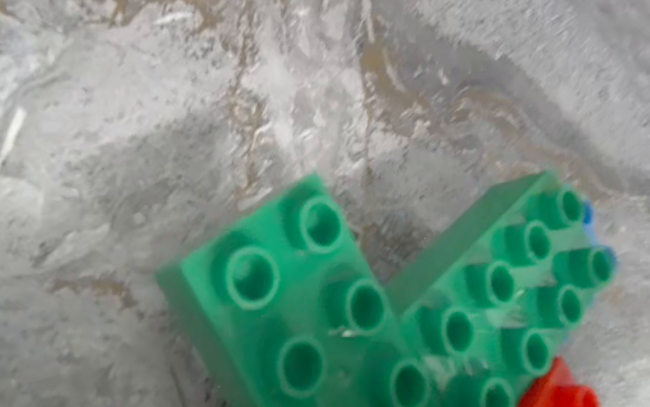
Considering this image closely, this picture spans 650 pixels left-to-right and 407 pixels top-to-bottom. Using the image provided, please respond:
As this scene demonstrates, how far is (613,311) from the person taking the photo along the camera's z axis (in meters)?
0.204

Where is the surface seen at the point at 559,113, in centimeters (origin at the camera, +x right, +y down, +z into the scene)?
(9.1, -3.3, 20.9)

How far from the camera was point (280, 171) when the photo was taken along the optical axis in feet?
0.453

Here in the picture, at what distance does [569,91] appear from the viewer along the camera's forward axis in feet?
0.709

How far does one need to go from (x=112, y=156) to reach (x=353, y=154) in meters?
0.067

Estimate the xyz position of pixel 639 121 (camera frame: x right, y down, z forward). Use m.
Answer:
(0.138, -0.034, 0.240)

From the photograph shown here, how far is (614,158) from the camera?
0.224 m

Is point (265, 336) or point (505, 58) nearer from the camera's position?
point (265, 336)

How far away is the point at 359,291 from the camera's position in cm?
9.6

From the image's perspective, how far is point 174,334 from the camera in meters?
0.116

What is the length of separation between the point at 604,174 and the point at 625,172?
0.049 feet

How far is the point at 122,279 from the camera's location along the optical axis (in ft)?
0.366

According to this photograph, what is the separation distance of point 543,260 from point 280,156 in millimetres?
70

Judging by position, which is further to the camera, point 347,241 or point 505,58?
point 505,58

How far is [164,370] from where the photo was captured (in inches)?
4.45

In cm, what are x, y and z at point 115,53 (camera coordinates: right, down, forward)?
(-5.0, -3.3, 12.0)

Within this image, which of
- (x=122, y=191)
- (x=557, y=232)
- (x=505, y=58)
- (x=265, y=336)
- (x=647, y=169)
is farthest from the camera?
(x=647, y=169)

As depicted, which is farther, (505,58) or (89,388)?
(505,58)

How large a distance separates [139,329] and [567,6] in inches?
8.30

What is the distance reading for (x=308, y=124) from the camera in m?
0.146

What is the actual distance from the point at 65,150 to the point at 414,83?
0.107 m

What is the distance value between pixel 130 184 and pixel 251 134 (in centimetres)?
3.4

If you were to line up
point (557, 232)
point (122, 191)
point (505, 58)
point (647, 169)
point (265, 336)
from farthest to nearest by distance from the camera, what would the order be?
1. point (647, 169)
2. point (505, 58)
3. point (557, 232)
4. point (122, 191)
5. point (265, 336)
